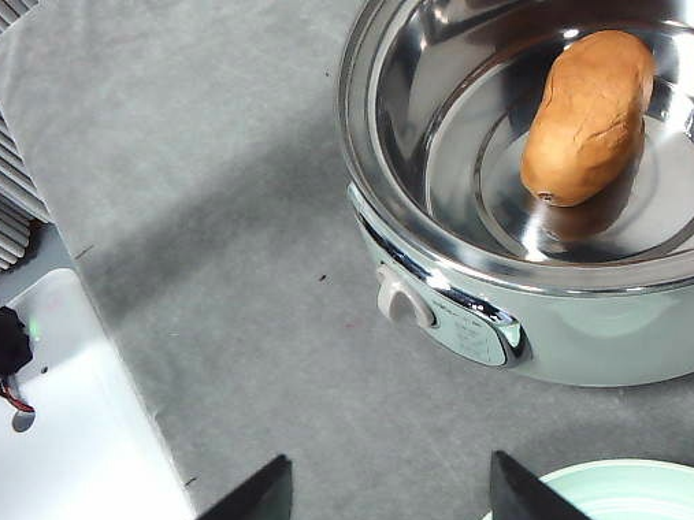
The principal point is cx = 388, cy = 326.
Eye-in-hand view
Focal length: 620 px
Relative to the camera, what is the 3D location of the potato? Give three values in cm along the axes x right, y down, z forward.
(9.4, -9.4, 29.3)
